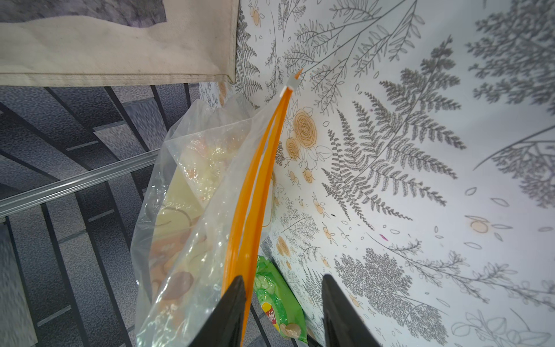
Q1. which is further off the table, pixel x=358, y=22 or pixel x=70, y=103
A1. pixel x=70, y=103

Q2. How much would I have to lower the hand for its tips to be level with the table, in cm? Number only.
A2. 11.4

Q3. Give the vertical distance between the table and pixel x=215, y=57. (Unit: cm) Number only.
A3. 2.4

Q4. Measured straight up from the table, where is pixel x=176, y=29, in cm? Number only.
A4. 7.2

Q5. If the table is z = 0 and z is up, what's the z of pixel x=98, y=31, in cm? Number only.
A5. 15.1

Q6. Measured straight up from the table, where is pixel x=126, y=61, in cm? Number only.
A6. 13.7

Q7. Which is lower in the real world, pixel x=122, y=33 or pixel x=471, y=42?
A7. pixel x=471, y=42

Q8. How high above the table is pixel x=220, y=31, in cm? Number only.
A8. 1.8

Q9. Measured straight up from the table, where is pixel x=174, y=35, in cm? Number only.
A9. 7.6

